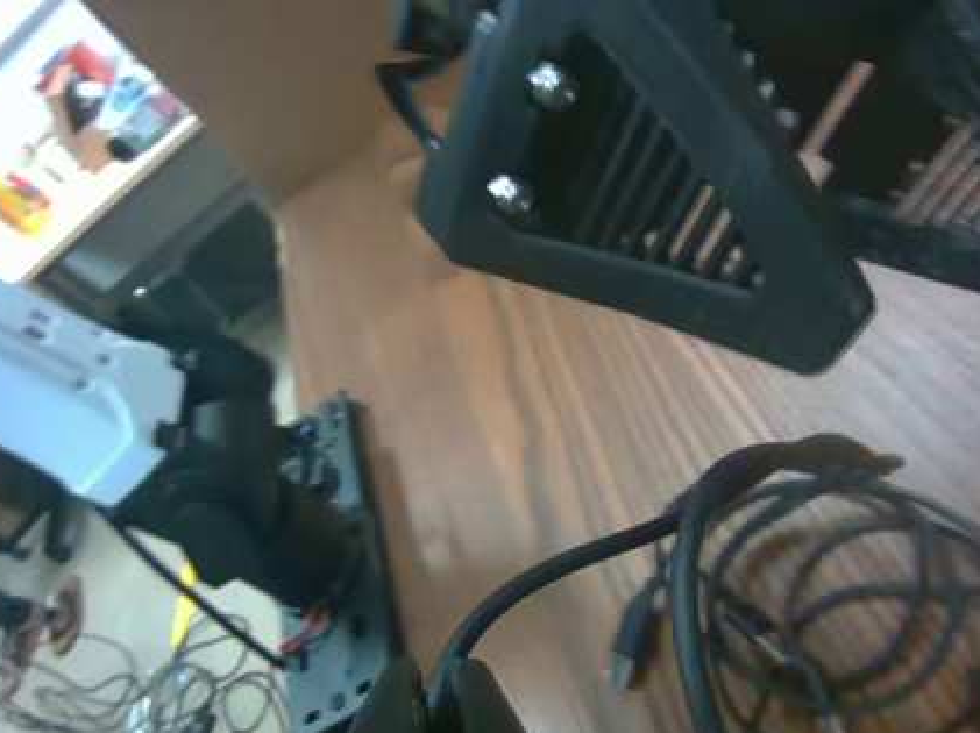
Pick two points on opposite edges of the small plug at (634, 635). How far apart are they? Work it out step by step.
True span ≈ 5.1 cm
Edges: (619, 688), (652, 578)
Span in the image = sqrt((652 - 619)^2 + (688 - 578)^2) = 115 px
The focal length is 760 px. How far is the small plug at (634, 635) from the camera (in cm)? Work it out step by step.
Distance = focal length * true span / span in the image = 760 * 5.1 / 115 = 33.7 cm
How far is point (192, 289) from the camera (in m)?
2.487
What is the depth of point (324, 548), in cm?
41.0
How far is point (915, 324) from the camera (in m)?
0.338
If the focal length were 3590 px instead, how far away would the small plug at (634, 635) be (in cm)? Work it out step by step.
Distance = focal length * true span / span in the image = 3590 * 5.1 / 115 = 159.2 cm
